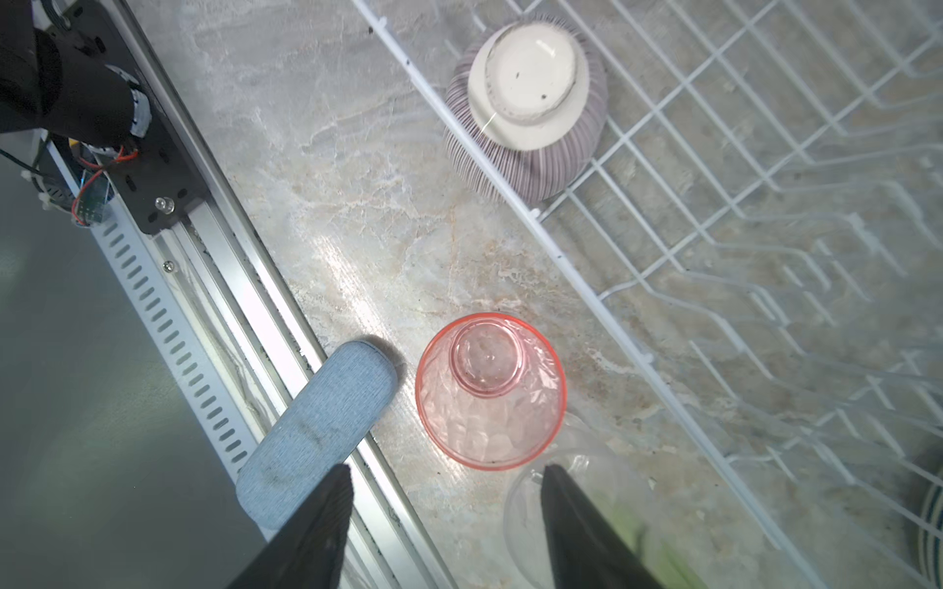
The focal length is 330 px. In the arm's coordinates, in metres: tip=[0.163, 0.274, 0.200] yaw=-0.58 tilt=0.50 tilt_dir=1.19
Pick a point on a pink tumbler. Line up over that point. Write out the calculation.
Pink tumbler: pixel (490, 393)
Where the gripper would land: (467, 364)
Error right in the image ≈ 0.019 m
Error up in the image ≈ -0.021 m
Image right, in the arm's axes = (cos(yaw), sin(yaw)) = (cos(-0.58), sin(-0.58)) = (0.836, -0.548)
Image up, in the arm's axes = (-sin(yaw), cos(yaw)) = (0.548, 0.836)
Move = error right * image right + error up * image up = 0.019 * (0.836, -0.548) + (-0.021) * (0.548, 0.836) = (0.004, -0.028) m
Goal = tip + move = (0.163, 0.274) + (0.004, -0.028) = (0.167, 0.246) m
Length of the move = sqrt(0.004^2 + (-0.028)^2) = 0.028 m
Lined up before the move (within 0.02 m)? 0.028 >= 0.02, so no
